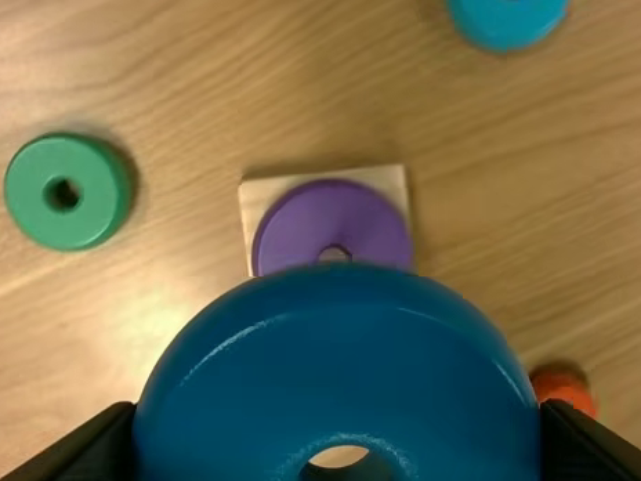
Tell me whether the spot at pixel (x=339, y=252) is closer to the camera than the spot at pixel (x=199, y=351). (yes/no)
no

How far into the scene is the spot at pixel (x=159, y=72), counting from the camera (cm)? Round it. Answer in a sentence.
Looking through the camera, the spot at pixel (x=159, y=72) is about 28 cm away.

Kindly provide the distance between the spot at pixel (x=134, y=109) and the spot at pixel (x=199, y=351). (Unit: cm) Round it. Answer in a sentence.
The actual distance between the spot at pixel (x=134, y=109) and the spot at pixel (x=199, y=351) is close to 23 cm.

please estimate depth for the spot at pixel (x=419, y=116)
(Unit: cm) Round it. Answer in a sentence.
Measured from the camera, the spot at pixel (x=419, y=116) is 29 cm away.

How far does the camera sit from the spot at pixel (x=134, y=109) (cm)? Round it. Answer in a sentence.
The distance from the camera to the spot at pixel (x=134, y=109) is 28 cm.

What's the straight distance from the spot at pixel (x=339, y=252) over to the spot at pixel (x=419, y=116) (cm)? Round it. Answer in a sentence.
In the real scene, the spot at pixel (x=339, y=252) and the spot at pixel (x=419, y=116) are separated by 9 cm, point to point.

